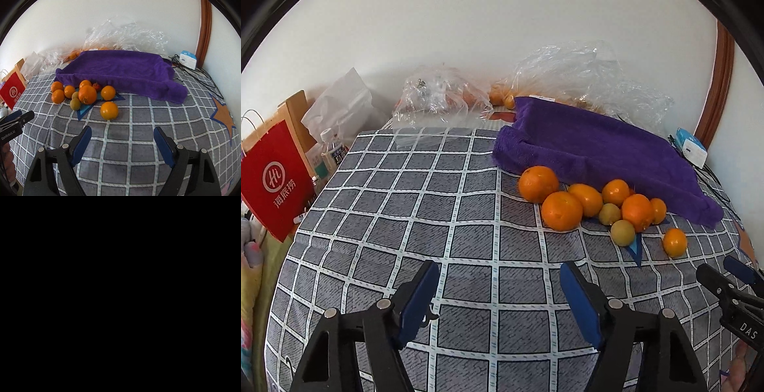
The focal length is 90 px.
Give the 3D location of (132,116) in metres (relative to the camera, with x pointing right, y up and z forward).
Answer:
(0.019, -0.027, 0.179)

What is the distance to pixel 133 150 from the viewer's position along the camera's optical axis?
13.4 cm

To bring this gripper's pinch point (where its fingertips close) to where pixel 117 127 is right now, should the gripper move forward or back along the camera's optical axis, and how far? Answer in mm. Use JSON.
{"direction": "forward", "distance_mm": 34}

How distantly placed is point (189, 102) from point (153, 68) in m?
0.167

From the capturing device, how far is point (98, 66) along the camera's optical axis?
314 mm

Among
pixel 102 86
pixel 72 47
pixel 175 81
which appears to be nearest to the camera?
pixel 102 86

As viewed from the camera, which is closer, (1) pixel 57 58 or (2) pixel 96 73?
(2) pixel 96 73

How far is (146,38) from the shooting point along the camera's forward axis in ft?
1.159

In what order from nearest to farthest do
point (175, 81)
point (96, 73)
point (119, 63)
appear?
point (175, 81) → point (96, 73) → point (119, 63)

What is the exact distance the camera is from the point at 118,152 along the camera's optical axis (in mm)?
131

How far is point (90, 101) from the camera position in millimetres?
188

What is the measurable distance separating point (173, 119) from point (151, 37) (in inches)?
14.81

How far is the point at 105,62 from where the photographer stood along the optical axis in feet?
1.099

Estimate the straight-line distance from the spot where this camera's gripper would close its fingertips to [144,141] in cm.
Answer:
4.8

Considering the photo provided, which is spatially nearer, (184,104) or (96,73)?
(184,104)

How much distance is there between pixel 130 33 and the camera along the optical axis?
364 mm

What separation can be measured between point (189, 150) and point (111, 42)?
499 mm

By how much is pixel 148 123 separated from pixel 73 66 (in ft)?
1.033

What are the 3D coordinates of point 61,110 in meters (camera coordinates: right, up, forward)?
(-0.146, -0.017, 0.189)

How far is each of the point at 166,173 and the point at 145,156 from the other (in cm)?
4.8

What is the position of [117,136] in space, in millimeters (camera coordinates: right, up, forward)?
(-8, -57, 151)

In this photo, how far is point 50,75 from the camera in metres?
0.300

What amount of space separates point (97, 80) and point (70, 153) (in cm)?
18.5

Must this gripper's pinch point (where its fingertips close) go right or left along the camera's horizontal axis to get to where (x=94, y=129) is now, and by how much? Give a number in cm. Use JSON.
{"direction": "left", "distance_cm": 5.2}

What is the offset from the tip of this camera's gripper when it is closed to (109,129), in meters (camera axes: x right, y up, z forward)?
(-0.024, -0.012, 0.031)

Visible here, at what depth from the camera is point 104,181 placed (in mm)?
99

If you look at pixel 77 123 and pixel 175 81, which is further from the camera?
pixel 175 81
